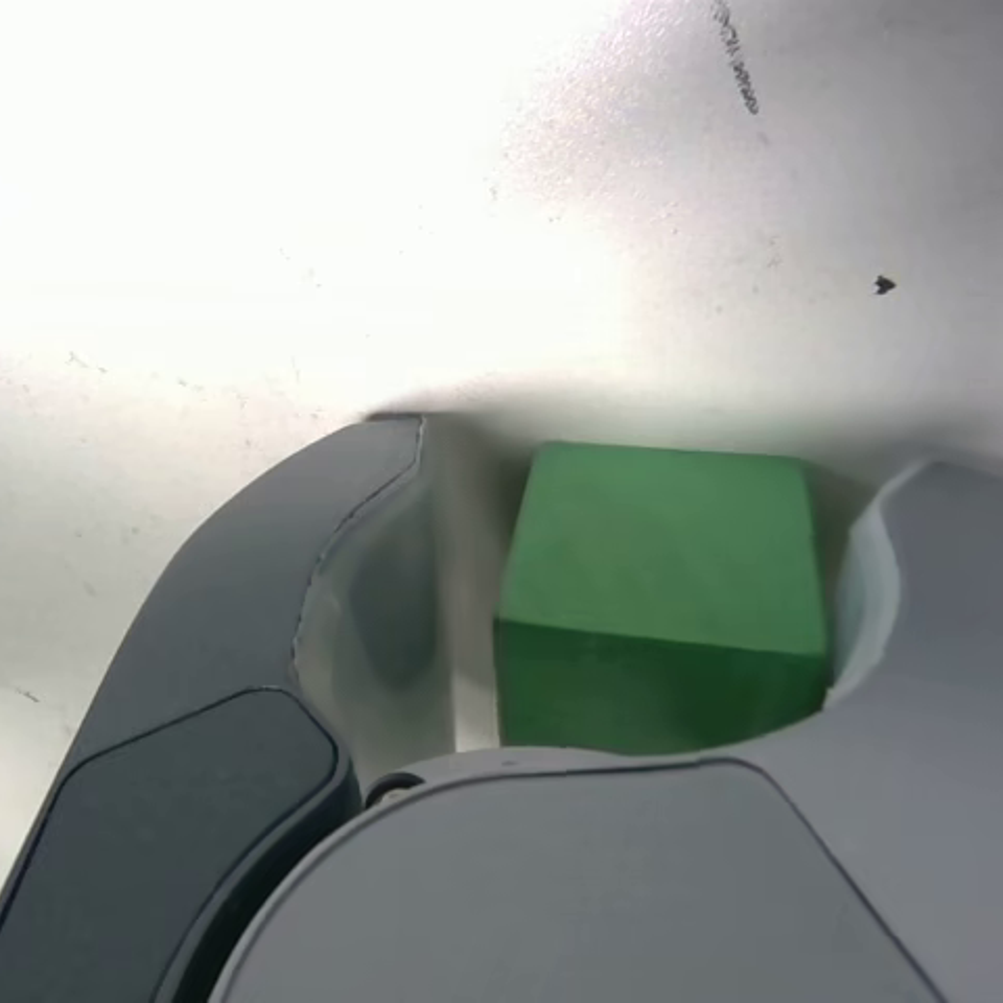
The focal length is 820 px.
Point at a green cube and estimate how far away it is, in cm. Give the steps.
Location: (661, 563)
Opposite edges: (500, 591), (827, 613)
Size in the image = sqrt((827 - 500)^2 + (613 - 591)^2) = 328 px
True size: about 3.9 cm
Depth = focal length * true size / size in the image = 820 * 3.9 / 328 = 9.8 cm
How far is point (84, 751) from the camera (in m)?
0.073
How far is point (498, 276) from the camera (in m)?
0.116
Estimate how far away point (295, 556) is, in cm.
9.1
